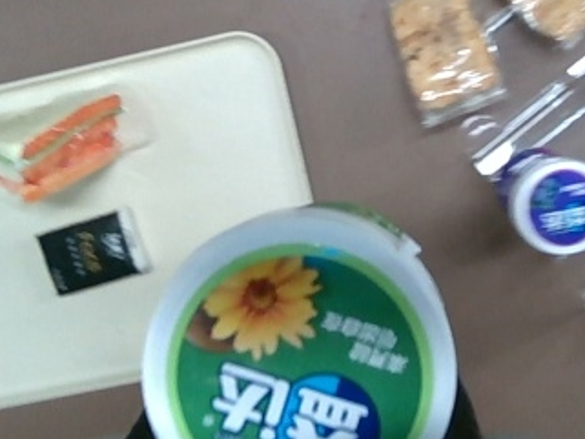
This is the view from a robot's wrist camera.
> Distance to pixel (443, 268) exceeds distance to pixel (272, 412) by how much (centimetres)? Digits only.
45.7
> Depth reading at pixel (412, 270) (centimetres)? Digits only.
11.7
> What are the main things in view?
Tray, orange sticks in clear wrap, black packet, two round containers, wrapped biscuit-like snacks, clear plastic item
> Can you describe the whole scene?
A cream tray on a brown surface holds a clear-wrapped pack of orange sticks and a small black packet. A round container with a green flower-printed top is close to the camera at the bottom. On the right are a smaller container with a blue and purple top, some wrapped biscuit-like snacks and a clear plastic item.
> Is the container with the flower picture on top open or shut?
Shut
> From the camera's point of view, is pixel (301, 252) or pixel (374, 55) farther away?
pixel (374, 55)
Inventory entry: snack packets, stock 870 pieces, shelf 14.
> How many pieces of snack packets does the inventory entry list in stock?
The entry lists 870 pieces in stock.
> distance from camera to the gum at (301, 388) (centimetres)? Digits only.
12.0
